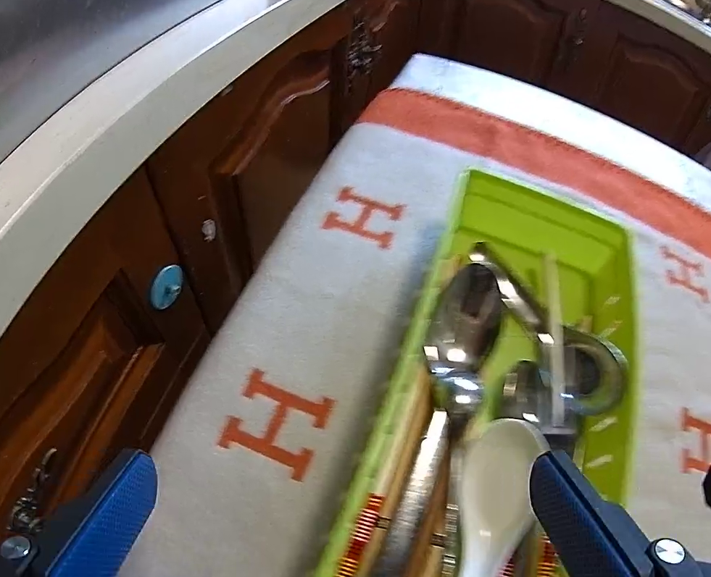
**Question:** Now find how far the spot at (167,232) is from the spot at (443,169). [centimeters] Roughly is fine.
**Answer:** 21 cm.

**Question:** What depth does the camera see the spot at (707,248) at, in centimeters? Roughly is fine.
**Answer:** 31 cm.

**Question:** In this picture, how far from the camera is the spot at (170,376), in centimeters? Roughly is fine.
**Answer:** 38 cm.

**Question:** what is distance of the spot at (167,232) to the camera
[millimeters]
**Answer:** 316 mm.

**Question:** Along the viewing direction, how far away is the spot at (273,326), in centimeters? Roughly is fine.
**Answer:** 24 cm.

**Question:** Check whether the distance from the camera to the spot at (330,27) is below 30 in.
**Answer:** Yes.

